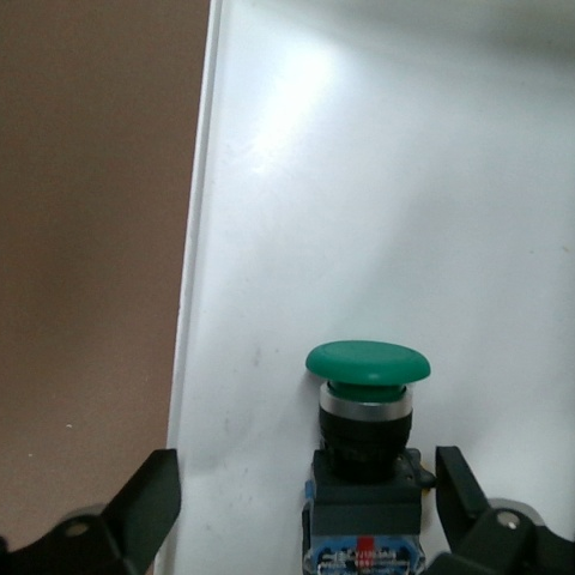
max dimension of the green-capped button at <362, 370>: 3.5 cm
